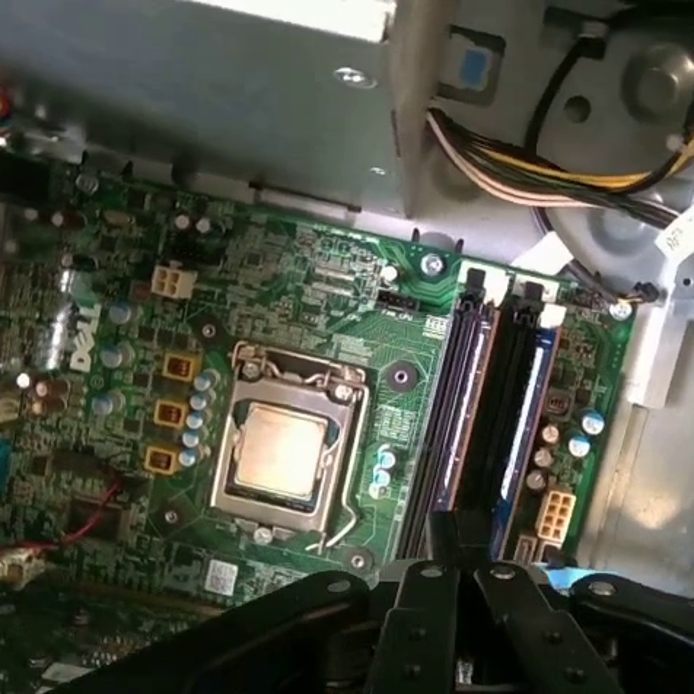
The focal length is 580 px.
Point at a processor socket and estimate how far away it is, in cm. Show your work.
Pixel: (293, 430)
Endpoints: (279, 527), (306, 357)
Size in the image = √((306 - 279)² + (527 - 357)²) = 172 px
Physical size ≈ 6.6 cm
Depth = focal length × physical size / size in the image = 580 × 6.6 / 172 = 22.3 cm
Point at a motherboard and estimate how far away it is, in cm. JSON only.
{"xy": [257, 387], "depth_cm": 21.5}
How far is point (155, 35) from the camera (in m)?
0.087
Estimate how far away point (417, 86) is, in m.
0.134
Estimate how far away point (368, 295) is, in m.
0.215
